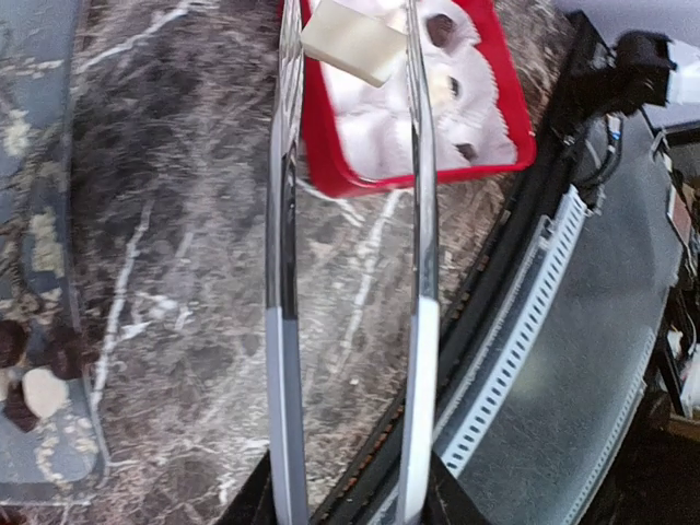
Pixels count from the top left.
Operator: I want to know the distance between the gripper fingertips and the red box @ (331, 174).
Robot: 183 mm
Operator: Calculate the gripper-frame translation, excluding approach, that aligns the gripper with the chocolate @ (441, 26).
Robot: right by 92 mm and up by 172 mm
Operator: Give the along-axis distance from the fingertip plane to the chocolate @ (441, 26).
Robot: 304 mm
